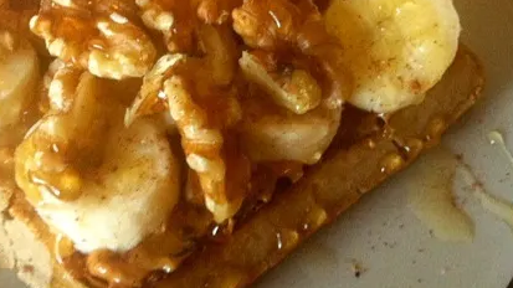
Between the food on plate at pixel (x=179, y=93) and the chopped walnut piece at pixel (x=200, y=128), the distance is 0.3 inches.
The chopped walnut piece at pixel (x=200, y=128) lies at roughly 9.2 inches from the camera.
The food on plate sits 9.2 inches from the camera.
